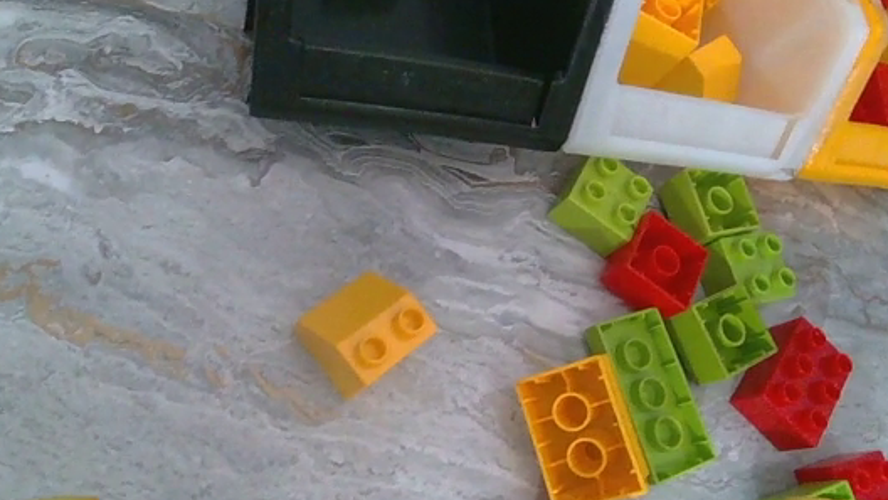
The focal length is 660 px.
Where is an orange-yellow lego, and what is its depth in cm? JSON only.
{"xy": [372, 324], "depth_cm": 20.8}
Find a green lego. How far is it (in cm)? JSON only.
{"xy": [666, 420], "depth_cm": 25.6}
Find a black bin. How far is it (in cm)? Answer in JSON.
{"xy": [453, 42], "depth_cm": 29.2}
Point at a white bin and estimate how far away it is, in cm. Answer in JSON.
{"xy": [789, 12], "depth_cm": 29.4}
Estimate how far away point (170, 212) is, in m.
0.228
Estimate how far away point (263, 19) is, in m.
0.204
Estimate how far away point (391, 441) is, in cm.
22.8
